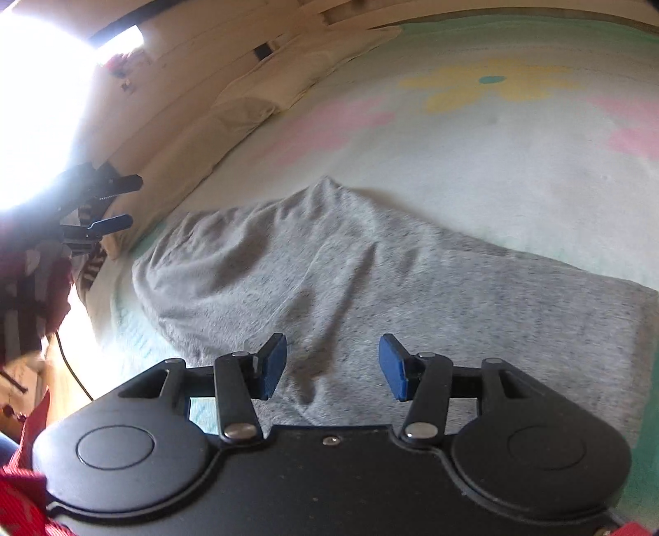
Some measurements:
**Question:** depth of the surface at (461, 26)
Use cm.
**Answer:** 68.3 cm

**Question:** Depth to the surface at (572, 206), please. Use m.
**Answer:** 0.222 m

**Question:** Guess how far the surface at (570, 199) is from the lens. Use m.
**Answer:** 0.228 m

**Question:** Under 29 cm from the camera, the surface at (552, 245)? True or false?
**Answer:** true

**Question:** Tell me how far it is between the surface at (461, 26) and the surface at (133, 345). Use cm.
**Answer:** 119.0 cm

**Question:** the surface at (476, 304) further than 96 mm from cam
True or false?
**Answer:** true

